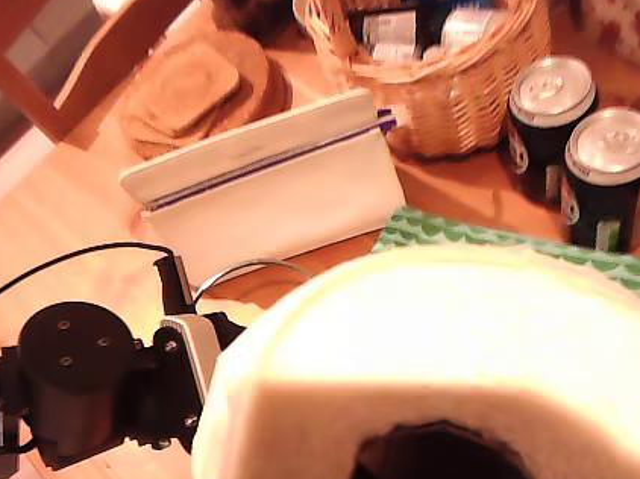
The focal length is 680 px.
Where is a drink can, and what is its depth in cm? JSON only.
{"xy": [614, 175], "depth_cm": 46.8}
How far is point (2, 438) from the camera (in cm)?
40.4
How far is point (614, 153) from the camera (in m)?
0.471
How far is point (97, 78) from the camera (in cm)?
86.2
